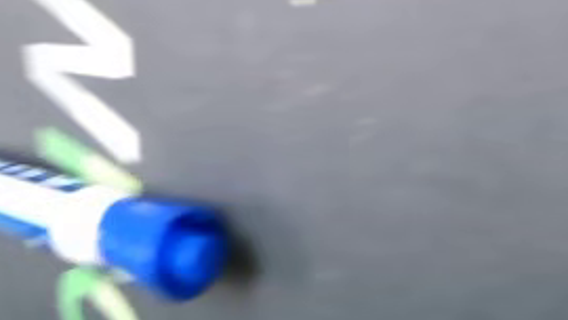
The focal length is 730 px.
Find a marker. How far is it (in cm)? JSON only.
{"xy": [169, 243], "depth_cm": 13.5}
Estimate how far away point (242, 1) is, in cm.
12.0
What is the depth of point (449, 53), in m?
0.10
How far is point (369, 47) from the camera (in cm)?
10.6
